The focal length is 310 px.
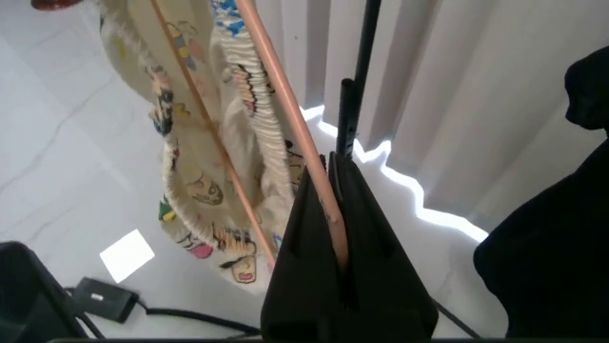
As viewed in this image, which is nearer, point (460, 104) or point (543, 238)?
point (543, 238)

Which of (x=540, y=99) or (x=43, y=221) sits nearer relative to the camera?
(x=540, y=99)

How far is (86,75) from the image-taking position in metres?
1.633

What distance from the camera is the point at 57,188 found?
125.3 cm

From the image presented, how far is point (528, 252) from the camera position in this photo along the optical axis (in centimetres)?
58.7

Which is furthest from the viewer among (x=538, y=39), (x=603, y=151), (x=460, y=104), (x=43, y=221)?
(x=43, y=221)

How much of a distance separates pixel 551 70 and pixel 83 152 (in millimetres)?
1677

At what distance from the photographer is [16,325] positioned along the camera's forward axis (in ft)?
1.093

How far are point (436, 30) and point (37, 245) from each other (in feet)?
4.930

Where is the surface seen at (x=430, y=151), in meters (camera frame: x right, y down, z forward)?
(0.445, -0.065, 1.069)

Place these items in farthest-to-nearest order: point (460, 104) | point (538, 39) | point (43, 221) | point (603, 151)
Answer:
point (43, 221) > point (460, 104) > point (538, 39) > point (603, 151)

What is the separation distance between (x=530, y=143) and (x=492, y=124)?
103mm

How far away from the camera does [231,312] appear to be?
1024 millimetres

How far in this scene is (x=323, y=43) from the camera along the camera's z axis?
1.208 m

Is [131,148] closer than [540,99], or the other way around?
[540,99]

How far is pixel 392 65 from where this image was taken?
3.249ft

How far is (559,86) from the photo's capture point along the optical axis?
667mm

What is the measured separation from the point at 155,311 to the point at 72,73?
138.8cm

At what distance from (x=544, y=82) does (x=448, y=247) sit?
0.658 meters

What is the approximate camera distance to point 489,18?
682 millimetres

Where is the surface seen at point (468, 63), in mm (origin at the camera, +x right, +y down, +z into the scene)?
(424, -274, 781)

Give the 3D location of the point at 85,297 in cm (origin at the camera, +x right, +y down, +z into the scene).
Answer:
(-71.5, 41.8, 99.8)

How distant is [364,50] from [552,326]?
0.561 m
